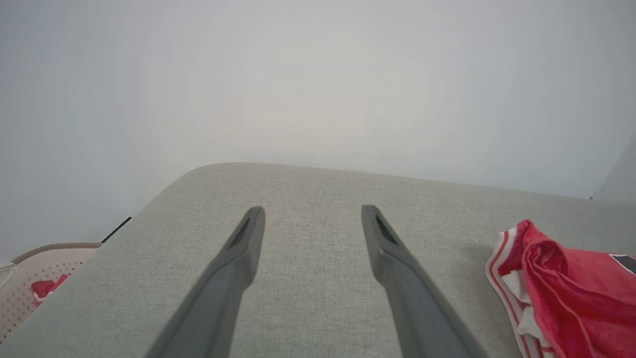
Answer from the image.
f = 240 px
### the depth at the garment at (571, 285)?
Around 6.6in.

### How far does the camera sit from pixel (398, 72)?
Around 19.9in.

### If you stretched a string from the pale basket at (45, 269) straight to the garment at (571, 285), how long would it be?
Around 34.2in.

